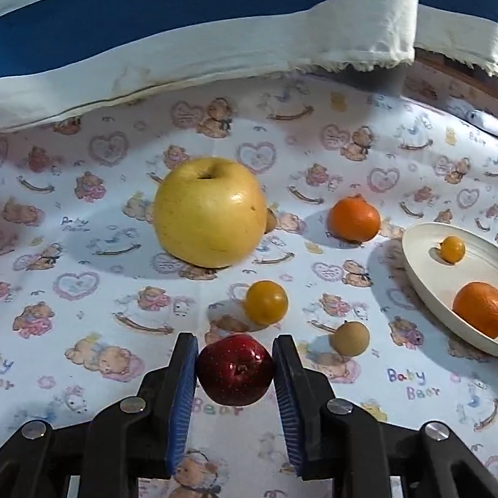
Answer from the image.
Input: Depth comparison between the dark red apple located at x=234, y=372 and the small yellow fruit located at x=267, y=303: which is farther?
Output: The small yellow fruit.
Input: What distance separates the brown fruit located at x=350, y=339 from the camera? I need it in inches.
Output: 7.4 in.
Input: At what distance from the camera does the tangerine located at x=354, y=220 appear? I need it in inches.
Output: 11.3 in.
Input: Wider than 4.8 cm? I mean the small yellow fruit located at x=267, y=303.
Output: Nope.
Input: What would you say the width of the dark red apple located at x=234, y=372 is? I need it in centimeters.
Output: 2.7 cm.
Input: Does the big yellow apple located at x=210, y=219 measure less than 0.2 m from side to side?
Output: Yep.
